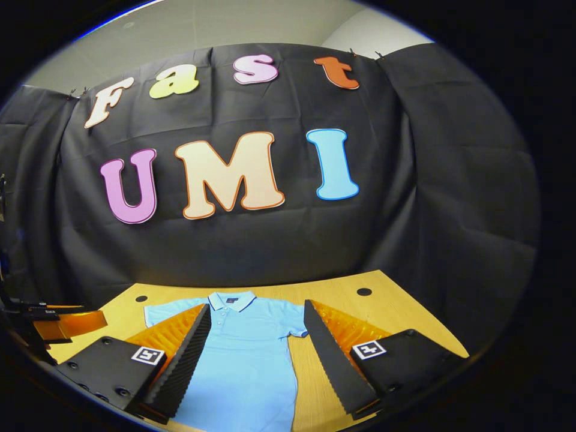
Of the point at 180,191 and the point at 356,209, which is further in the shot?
the point at 356,209

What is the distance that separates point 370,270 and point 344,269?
0.141 meters

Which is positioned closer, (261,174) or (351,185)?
(261,174)

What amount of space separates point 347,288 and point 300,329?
0.268m

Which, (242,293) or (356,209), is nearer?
(242,293)

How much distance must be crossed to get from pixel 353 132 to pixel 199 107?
624 mm

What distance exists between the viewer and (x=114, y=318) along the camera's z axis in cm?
36.0

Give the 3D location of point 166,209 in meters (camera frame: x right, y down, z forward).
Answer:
(-0.428, -0.028, 0.585)

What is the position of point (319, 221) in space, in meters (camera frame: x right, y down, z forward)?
(0.117, 0.021, 0.701)

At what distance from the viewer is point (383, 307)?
0.484 metres

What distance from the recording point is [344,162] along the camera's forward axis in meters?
0.704

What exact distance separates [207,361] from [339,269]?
1.987ft

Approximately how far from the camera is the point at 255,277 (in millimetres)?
691

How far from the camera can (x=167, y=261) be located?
62.7cm

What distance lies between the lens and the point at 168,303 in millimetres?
532

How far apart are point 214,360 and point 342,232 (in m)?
0.641

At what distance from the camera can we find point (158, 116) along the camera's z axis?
0.528 metres

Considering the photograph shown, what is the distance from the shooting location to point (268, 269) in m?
0.692

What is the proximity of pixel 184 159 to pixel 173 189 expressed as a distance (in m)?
0.131

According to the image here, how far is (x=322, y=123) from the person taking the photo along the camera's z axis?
26.66 inches

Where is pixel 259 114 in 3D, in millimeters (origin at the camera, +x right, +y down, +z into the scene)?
(-91, -437, 629)
